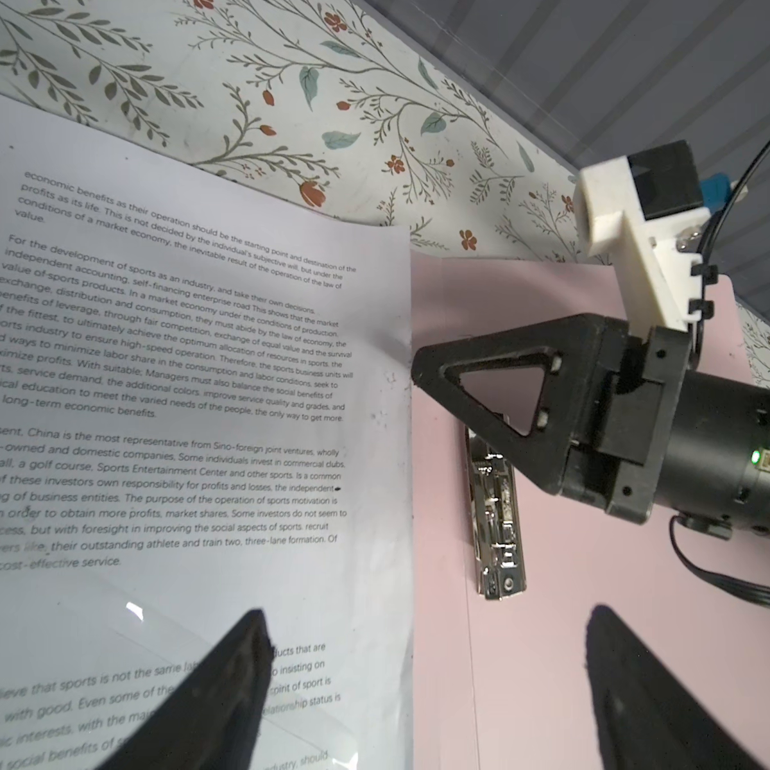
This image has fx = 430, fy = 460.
[request] Should the robot move its gripper left or right to get away from the metal clip?
[reply] left
[request] what move in the camera's directions, left/right, up/down and forward/back, gets the pale pink folder seen at <500, 680> to where the metal clip seen at <492, 479> is? Measure in centimetres.
[reply] left 0.1 cm, then up 9.5 cm, then forward 2.5 cm
